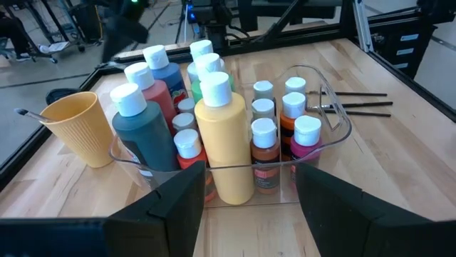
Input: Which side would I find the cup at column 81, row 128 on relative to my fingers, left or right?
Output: left
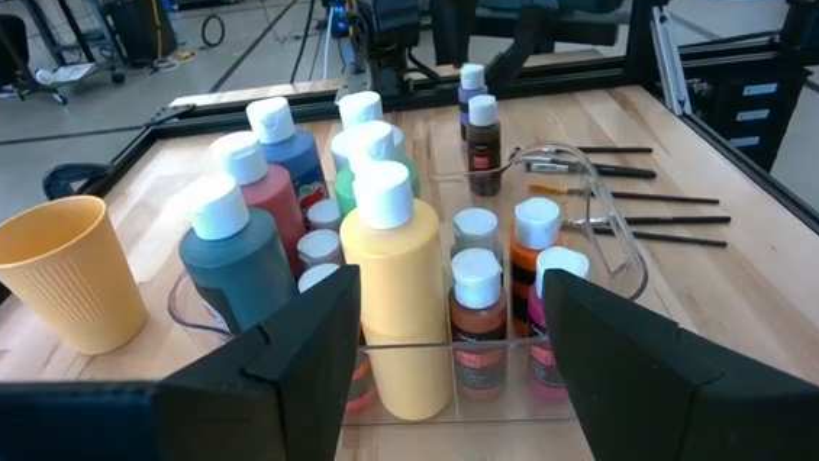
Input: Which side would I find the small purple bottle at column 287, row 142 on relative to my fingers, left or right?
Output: left
